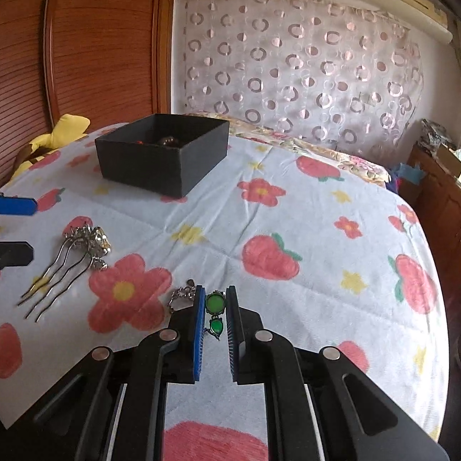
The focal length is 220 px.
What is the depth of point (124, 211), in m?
0.208
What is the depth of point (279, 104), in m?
1.660
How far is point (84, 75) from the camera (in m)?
0.634
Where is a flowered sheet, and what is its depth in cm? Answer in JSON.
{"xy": [318, 248], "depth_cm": 18.3}
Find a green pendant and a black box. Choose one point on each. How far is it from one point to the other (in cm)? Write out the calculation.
Green pendant: pixel (215, 303), depth ≈ 11.2 cm
Black box: pixel (164, 170), depth ≈ 20.5 cm
Offset across the image ≈ 11.4 cm
Depth offset = 20.5 − 11.2 = 9.3 cm
Distance = √(offset across the image² + depth offset²) = √(11.4² + 9.3²) = 14.7 cm
